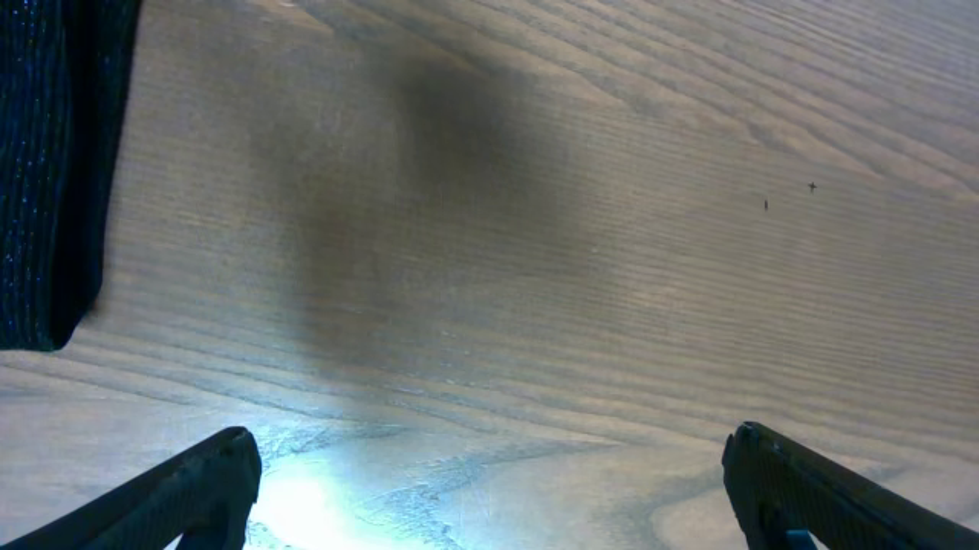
- The gripper must shift which way to line up with the dark blue garment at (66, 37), left or right?
- left
- For the dark blue garment, give the up-or-down offset from the gripper's boresight in the wrist image. (in millimetres)
- up: 71 mm
